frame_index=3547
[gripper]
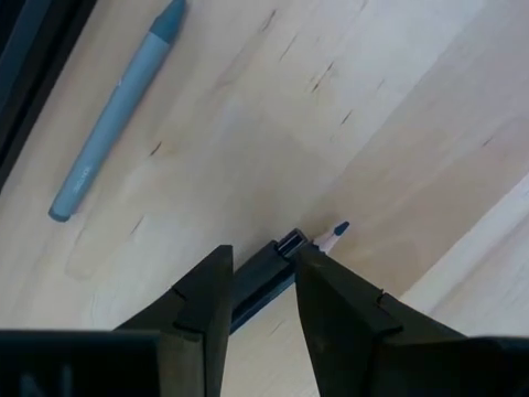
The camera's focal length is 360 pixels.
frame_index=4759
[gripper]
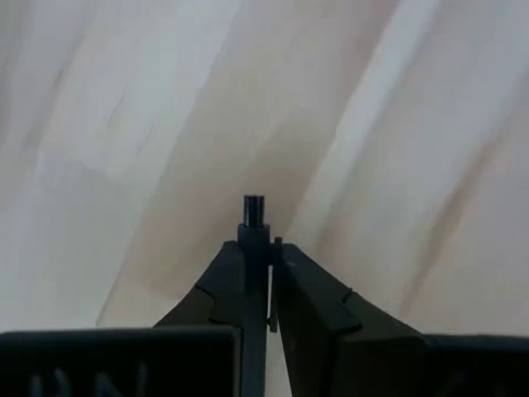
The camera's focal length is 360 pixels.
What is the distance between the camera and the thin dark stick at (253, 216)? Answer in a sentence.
The picture puts the thin dark stick at (253, 216) at a depth of 4.1 in.
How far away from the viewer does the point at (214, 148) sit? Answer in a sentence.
Measured from the camera, the point at (214, 148) is 4.7 in away.
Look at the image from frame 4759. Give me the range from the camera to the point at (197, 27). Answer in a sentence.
Looking through the camera, the point at (197, 27) is about 4.6 in away.
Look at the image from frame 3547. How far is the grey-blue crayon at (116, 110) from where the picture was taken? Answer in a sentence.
Seen from the camera, the grey-blue crayon at (116, 110) lies at a depth of 4.5 in.
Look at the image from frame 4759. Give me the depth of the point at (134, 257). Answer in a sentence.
In camera coordinates, the point at (134, 257) has a depth of 4.8 in.
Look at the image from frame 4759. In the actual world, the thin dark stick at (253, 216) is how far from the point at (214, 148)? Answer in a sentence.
The Euclidean distance from the thin dark stick at (253, 216) to the point at (214, 148) measures 1.2 in.
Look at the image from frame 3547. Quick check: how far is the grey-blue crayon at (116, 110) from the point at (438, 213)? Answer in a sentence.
Measured in 3D, the distance from the grey-blue crayon at (116, 110) to the point at (438, 213) is 4.5 in.
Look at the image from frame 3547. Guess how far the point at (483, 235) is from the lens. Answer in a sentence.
From the lens, the point at (483, 235) is about 5.0 in away.
